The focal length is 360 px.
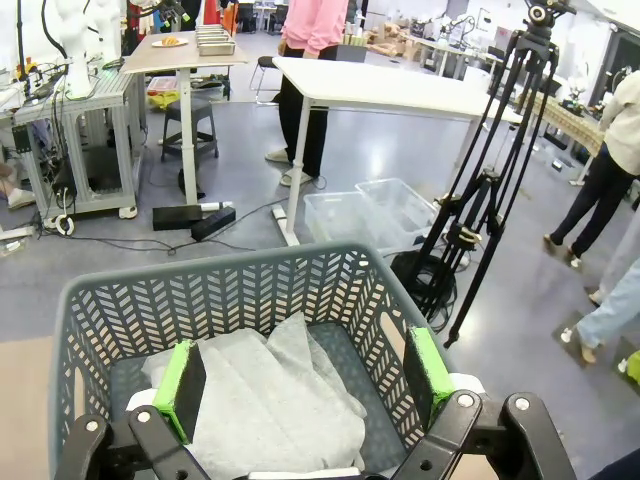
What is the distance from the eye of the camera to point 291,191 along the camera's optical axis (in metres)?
1.75

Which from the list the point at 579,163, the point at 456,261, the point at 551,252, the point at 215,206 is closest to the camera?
the point at 456,261

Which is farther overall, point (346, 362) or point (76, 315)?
point (346, 362)

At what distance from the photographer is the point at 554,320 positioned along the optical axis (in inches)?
67.78

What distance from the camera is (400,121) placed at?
3.68 meters

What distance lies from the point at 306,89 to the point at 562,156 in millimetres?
4031

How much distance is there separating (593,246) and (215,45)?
307.7 centimetres

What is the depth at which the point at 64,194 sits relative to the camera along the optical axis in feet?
5.44

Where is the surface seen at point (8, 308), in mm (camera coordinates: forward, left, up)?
(1258, 1481, -282)

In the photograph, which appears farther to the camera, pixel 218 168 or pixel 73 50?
pixel 218 168

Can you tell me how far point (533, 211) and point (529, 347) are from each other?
1515mm

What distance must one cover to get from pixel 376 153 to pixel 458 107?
155.9 cm

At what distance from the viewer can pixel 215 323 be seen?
36.9cm

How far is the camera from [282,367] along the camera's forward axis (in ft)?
0.99

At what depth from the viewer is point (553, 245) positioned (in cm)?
229.6

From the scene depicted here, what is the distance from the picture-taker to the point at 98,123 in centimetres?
204.2

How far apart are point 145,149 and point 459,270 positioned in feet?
7.78

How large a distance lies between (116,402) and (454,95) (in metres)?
1.75

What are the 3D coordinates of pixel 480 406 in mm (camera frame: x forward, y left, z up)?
(90, -46, -45)

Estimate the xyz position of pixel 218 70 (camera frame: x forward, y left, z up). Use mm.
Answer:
(3865, 1197, 2128)

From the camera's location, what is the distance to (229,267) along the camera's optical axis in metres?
0.33

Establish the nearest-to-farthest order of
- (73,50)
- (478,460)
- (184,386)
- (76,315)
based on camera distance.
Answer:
1. (184,386)
2. (76,315)
3. (478,460)
4. (73,50)
